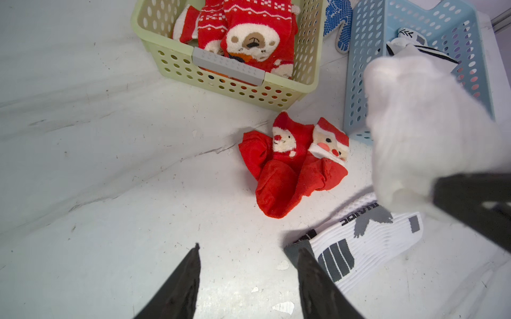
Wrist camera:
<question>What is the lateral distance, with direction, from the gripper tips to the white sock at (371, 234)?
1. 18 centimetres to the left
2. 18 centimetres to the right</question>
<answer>2</answer>
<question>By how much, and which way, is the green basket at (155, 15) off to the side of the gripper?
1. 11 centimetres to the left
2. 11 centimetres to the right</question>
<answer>1</answer>
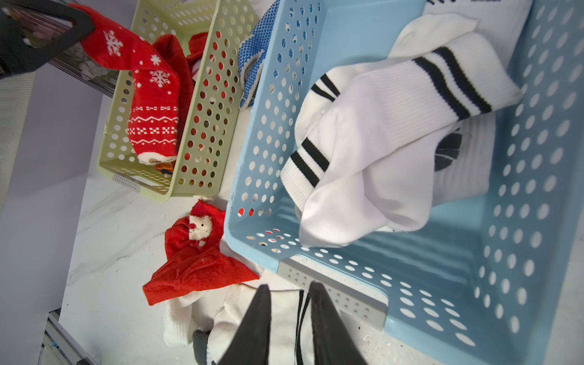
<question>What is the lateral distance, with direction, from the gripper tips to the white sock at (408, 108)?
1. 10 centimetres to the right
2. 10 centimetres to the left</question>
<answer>1</answer>
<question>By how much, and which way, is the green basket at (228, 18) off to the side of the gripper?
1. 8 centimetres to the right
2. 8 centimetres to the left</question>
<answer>2</answer>
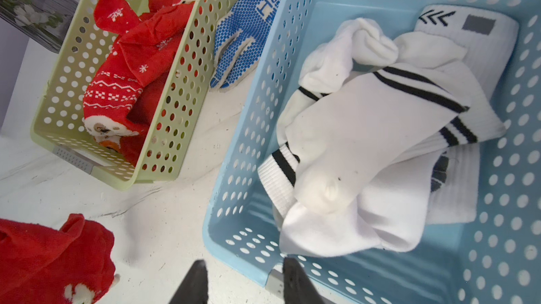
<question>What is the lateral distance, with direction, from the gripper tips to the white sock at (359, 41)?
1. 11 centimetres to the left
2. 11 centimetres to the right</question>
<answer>2</answer>
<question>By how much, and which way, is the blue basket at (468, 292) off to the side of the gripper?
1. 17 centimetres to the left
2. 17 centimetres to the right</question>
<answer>2</answer>
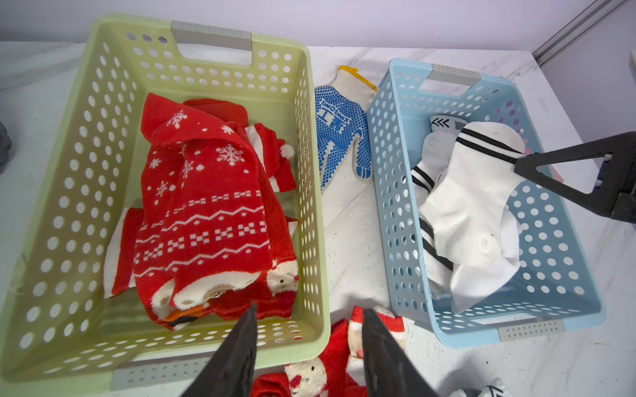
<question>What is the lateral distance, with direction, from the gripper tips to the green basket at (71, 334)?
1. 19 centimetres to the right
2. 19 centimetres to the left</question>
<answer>2</answer>
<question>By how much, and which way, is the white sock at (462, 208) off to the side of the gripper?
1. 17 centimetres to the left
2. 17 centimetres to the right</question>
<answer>2</answer>
